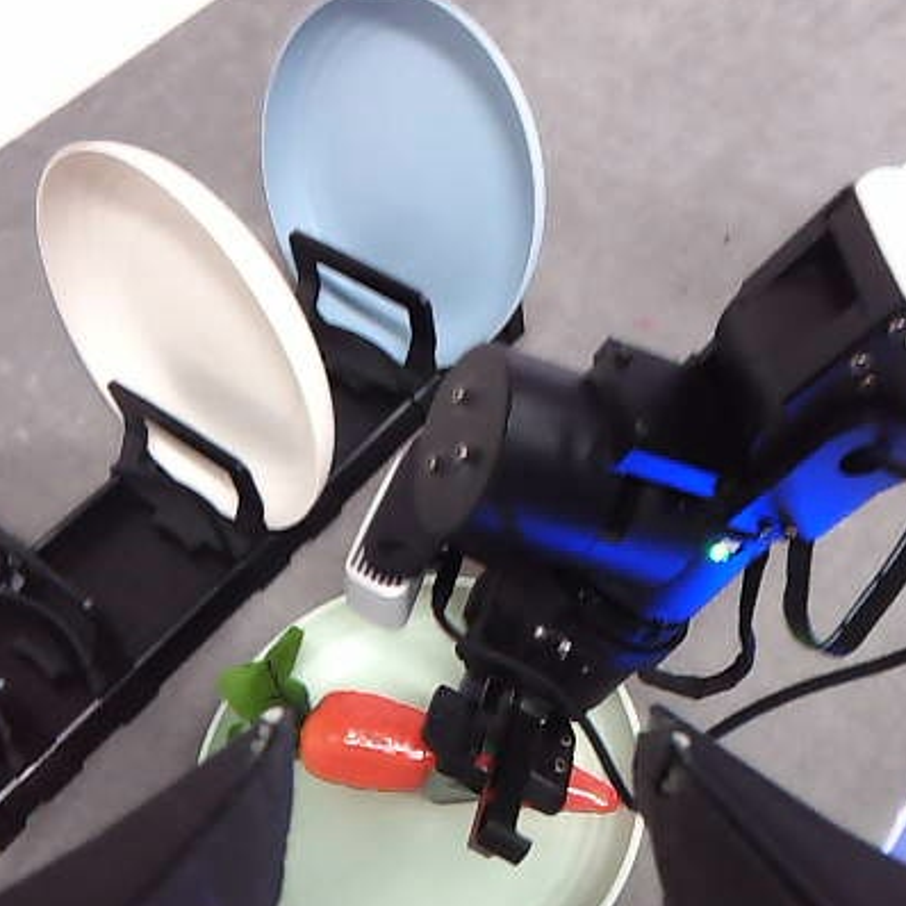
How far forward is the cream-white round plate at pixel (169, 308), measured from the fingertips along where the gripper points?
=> Roughly 41.2 centimeters.
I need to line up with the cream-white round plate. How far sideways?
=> About 15.0 centimeters left.
